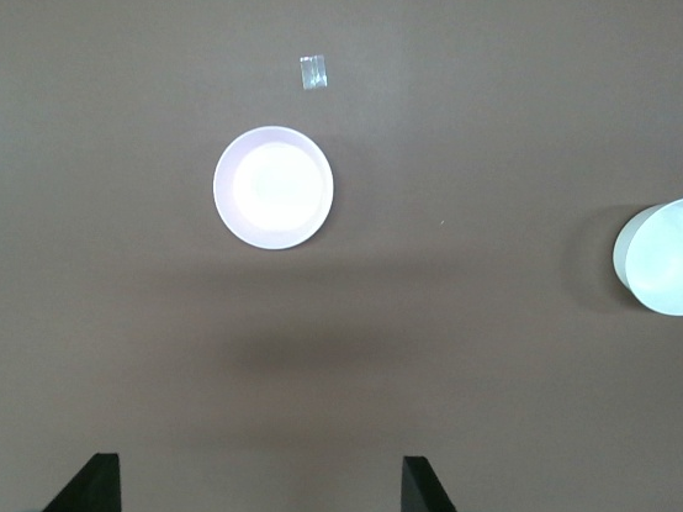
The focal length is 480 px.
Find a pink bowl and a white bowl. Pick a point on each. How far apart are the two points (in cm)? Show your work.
Pink bowl: at (273, 188), depth ≈ 51.1 cm
White bowl: at (654, 258), depth ≈ 50.4 cm
Offset across the image ≈ 41.2 cm
Depth offset = 51.1 - 50.4 = 0.7 cm
Distance = √(offset across the image² + depth offset²) = √(41.2² + 0.7²) = 41.2 cm
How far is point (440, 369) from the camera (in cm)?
55.5
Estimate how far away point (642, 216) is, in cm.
48.2
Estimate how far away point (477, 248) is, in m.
0.518
